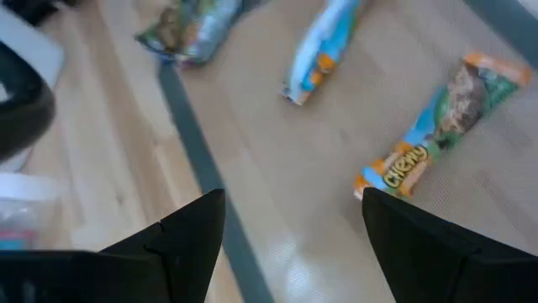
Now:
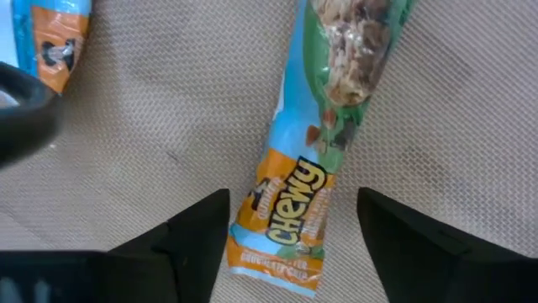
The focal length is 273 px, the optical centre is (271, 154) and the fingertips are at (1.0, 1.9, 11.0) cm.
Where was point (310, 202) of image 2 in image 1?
[414, 166]
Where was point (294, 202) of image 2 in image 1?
[406, 163]
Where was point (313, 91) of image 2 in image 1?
[435, 120]
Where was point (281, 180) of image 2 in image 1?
[403, 152]
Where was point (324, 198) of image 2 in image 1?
[423, 167]
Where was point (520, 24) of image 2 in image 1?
out of view
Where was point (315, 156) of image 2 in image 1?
[426, 144]
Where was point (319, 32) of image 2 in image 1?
[446, 99]
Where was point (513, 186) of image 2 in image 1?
out of view
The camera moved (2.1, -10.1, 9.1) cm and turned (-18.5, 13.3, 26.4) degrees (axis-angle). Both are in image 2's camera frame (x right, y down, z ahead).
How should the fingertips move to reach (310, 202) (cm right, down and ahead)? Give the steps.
In image 1: (414, 166)
Lens distortion: small
Corrected for the turn = (414, 166) rotated by (18.5, -13.3, -26.4) degrees = (320, 30)
Disparity in y = 30 - 202 = -172 px
Pixels from centre = 30 - 154 = -124 px
Depth = (focal length · move down - pixels from centre · move ahead) / disparity = (273 · (-10.1) - (-124) · 9.1) / (-172) = (-2757.3 - (-1128.4)) / (-172) = -1628.9 / (-172) = 9.5 cm
Right of the camera = (x - centre x) · depth / focal length = (310 - 271) · 9.5 / 273 = 1.4 cm
Down from the camera = (y - centre y) · depth / focal length = (202 - 154) · 9.5 / 273 = 1.7 cm
Offset = (right, down, depth) - fingertips = (1.4, 1.7, 9.5) - (1.0, 1.9, 11.0) = (0.4, -0.2, -1.5) cm
Between the fingers? yes
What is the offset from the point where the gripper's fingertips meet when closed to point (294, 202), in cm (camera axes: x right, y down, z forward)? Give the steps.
In image 1: (406, 163)
Lens distortion: small
Corrected for the turn = (406, 163) rotated by (18.5, -13.3, -26.4) degrees = (313, 31)
Disparity in y = 31 - 202 = -171 px
Pixels from centre = 31 - 154 = -123 px
Depth = (focal length · move down - pixels from centre · move ahead) / disparity = (273 · (-10.1) - (-123) · 9.1) / (-171) = (-2757.3 - (-1119.3)) / (-171) = -1638 / (-171) = 9.6 cm
Right of the camera = (x - centre x) · depth / focal length = (294 - 271) · 9.6 / 273 = 0.8 cm
Down from the camera = (y - centre y) · depth / focal length = (202 - 154) · 9.6 / 273 = 1.7 cm
Offset = (right, down, depth) - fingertips = (0.8, 1.7, 9.6) - (1.0, 1.9, 11.0) = (-0.2, -0.2, -1.4) cm
Between the fingers? yes
